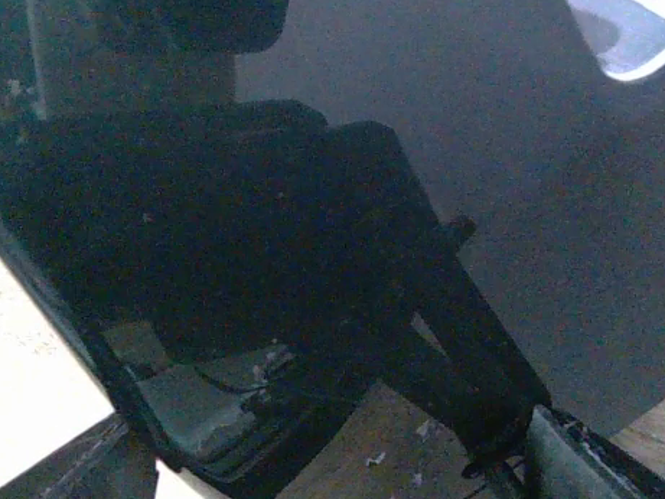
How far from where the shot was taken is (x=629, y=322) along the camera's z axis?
0.284 feet

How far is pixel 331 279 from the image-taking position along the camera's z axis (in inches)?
2.72

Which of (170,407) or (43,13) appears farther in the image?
(170,407)

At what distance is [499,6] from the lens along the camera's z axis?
6.1cm

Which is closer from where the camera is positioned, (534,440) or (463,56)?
(463,56)

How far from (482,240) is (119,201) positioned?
4.4 cm

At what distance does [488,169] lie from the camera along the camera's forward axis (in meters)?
0.067

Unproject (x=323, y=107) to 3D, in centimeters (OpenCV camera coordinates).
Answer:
(-0.1, -1.6, 6.2)

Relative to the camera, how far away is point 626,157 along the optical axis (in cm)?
7.1

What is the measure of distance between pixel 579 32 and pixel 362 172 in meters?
0.030

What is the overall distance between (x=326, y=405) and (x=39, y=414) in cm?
14.5

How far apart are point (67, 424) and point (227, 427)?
12.8 centimetres

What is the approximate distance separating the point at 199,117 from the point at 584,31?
0.047 metres

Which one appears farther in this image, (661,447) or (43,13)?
(661,447)

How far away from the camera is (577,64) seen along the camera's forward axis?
6.6 centimetres

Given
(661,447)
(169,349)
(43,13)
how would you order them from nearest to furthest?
(43,13) → (169,349) → (661,447)

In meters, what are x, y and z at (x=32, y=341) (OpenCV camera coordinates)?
(-0.104, 0.032, 0.194)

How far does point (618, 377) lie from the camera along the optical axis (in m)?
0.093

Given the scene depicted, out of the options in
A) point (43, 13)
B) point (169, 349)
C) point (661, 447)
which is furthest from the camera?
point (661, 447)

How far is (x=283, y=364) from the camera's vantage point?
2.91 inches

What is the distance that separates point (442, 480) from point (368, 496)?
0.042 feet

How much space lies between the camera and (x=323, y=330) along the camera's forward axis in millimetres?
72

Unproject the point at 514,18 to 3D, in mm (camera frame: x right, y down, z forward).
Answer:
(20, -26, 62)
